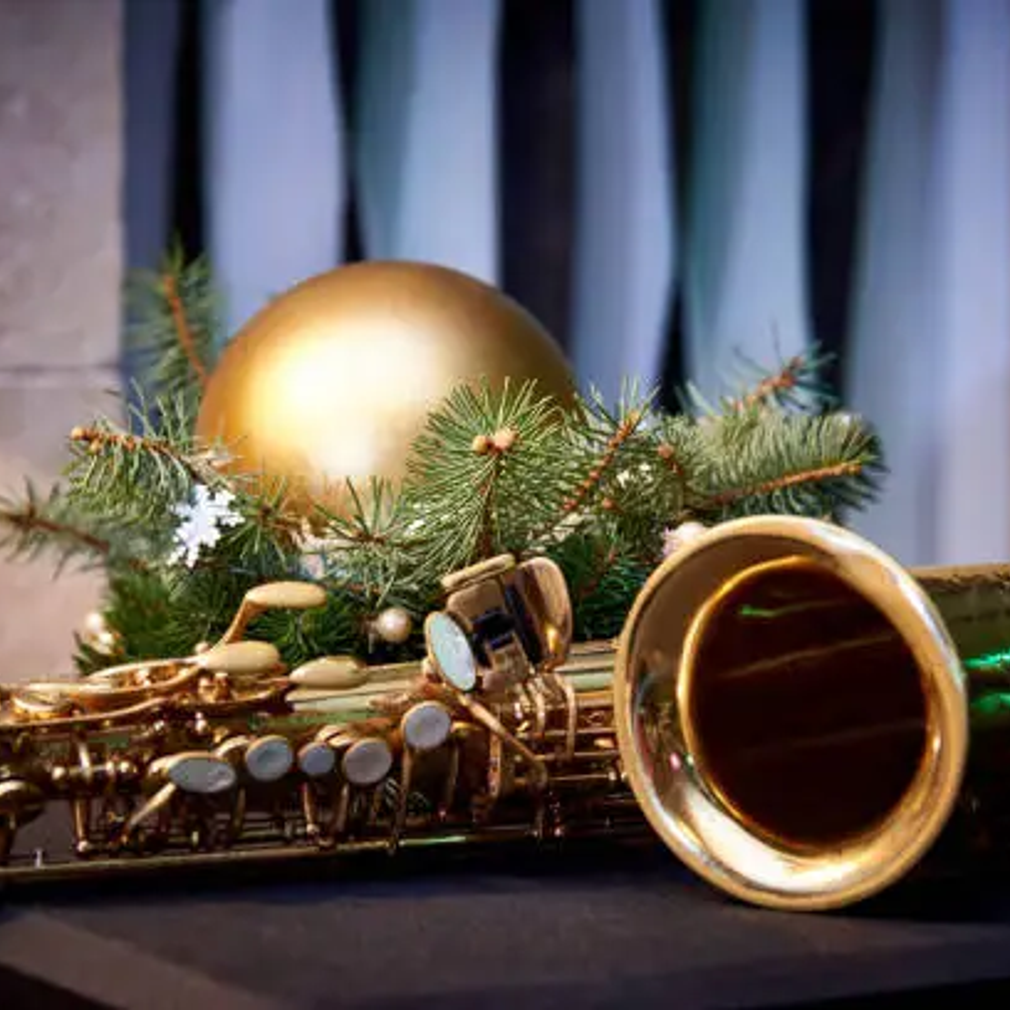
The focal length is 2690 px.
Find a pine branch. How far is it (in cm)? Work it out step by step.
Location: (486, 474)
Edge pixels: (427, 568), (535, 389)
Size in pixels = √((535 - 427)² + (568 - 389)²) = 209 px
Actual size ≈ 7.4 cm
Depth = focal length × actual size / size in pixels = 2690 × 7.4 / 209 = 95.2 cm
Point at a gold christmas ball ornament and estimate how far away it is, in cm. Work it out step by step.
Location: (365, 370)
Edge pixels: (196, 429), (528, 315)
Size in pixels = √((528 - 196)² + (429 - 315)²) = 351 px
Actual size ≈ 13.7 cm
Depth = focal length × actual size / size in pixels = 2690 × 13.7 / 351 = 105.0 cm
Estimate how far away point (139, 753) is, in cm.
92.8
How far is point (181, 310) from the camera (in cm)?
125.5
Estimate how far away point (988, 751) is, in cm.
86.6
